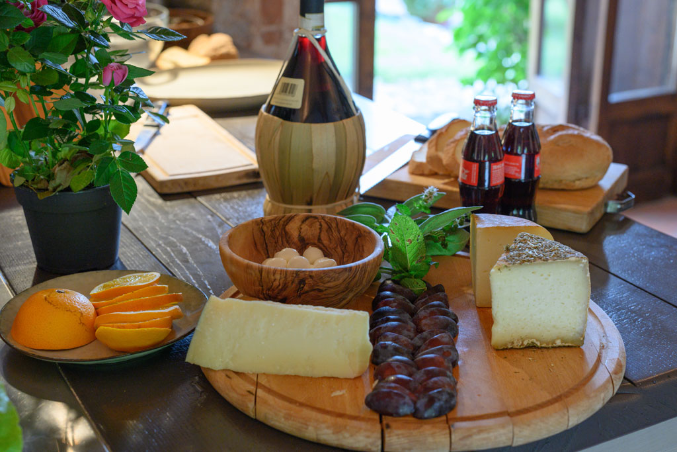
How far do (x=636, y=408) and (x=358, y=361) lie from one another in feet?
1.10

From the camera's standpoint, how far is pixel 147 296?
2.90ft

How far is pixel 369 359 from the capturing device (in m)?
0.78

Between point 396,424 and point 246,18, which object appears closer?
point 396,424

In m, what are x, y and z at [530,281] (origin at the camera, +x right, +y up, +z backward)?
(0.23, -0.07, -0.82)

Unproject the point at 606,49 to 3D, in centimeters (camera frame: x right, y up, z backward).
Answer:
(135, 89, -340)

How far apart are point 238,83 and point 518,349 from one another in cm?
145

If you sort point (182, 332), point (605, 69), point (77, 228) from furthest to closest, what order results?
point (605, 69)
point (77, 228)
point (182, 332)

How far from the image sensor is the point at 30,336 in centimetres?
80

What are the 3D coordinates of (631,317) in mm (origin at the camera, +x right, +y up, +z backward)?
(420, -131, -969)

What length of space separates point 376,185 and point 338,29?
2.09 metres

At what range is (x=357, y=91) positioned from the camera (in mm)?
3365

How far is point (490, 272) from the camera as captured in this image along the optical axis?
2.85 feet

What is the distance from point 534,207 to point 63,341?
0.83m

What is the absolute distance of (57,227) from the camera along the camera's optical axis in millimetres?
1015

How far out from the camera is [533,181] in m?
1.18

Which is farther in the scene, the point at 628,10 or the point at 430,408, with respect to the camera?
the point at 628,10

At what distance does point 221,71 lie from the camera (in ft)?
7.06

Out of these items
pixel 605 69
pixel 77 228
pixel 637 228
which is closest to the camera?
pixel 77 228

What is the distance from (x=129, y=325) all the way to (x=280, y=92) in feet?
1.64

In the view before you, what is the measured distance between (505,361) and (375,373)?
179mm

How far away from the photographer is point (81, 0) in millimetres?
906

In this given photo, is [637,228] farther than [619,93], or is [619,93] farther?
[619,93]
